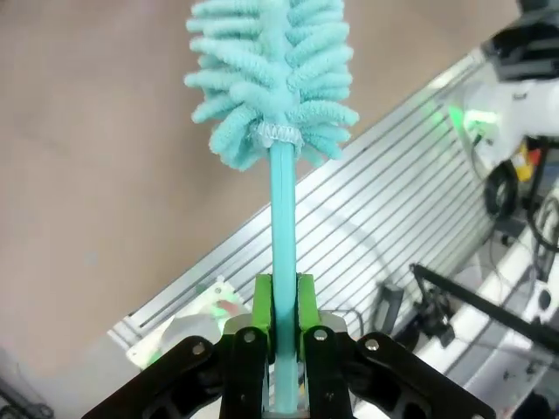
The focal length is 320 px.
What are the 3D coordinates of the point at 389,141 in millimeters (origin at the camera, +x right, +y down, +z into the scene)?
(214, -143, 586)

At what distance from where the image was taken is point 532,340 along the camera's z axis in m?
0.293

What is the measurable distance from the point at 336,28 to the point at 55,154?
33.3cm

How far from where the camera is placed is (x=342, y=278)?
61.9 centimetres

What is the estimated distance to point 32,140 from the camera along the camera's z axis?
0.282 metres

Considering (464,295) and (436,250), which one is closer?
(464,295)

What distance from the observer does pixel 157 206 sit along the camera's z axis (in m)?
0.348

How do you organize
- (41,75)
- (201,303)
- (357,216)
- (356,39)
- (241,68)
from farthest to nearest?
1. (357,216)
2. (201,303)
3. (356,39)
4. (41,75)
5. (241,68)

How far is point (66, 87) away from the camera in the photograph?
0.927ft

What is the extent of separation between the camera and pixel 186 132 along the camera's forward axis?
340 millimetres

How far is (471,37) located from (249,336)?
1.986ft

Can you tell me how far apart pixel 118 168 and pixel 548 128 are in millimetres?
733

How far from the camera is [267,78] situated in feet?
0.381

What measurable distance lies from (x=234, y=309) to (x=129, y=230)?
0.910ft

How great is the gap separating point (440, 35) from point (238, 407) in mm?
557

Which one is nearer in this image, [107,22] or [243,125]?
[243,125]

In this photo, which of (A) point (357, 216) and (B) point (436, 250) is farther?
(B) point (436, 250)

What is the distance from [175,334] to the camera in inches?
20.08

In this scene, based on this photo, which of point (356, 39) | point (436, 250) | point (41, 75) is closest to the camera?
point (41, 75)

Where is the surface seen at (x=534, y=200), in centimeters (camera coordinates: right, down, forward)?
(54.8, -3.1, 52.5)

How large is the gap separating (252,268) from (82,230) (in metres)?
0.306

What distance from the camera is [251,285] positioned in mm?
559

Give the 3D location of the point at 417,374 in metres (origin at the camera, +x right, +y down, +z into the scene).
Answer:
(0.044, 0.051, 0.086)
